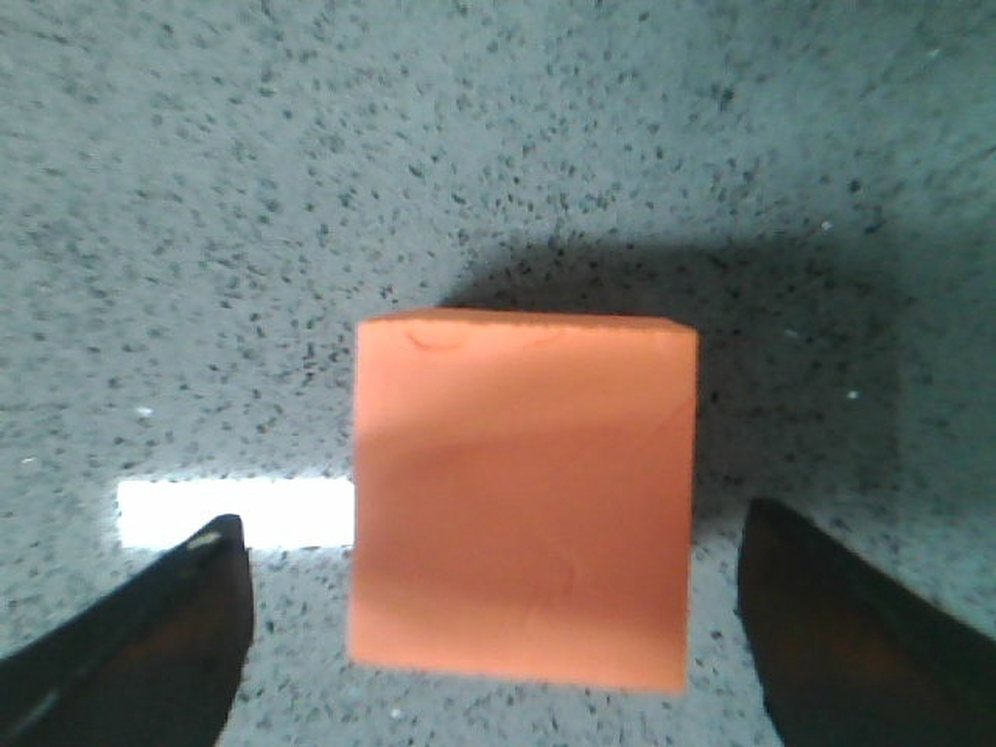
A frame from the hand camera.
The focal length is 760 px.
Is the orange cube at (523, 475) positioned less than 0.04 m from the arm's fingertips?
yes
